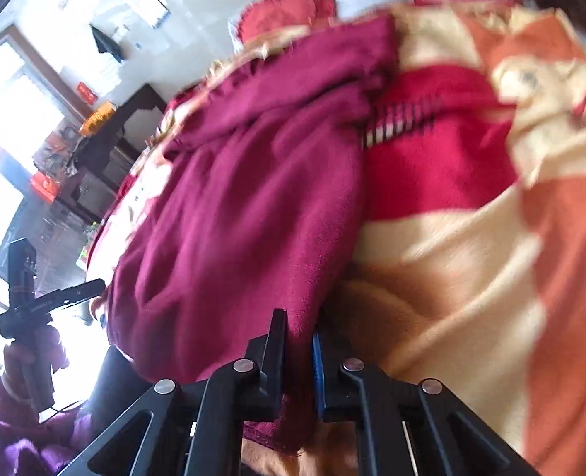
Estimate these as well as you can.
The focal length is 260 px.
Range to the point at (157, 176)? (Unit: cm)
42.4 cm
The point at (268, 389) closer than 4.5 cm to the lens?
nope
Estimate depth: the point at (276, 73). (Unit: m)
0.310 m
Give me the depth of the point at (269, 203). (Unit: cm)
18.2 cm
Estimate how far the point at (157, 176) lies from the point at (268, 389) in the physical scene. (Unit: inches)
18.3 in
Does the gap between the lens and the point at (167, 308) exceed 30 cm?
nope
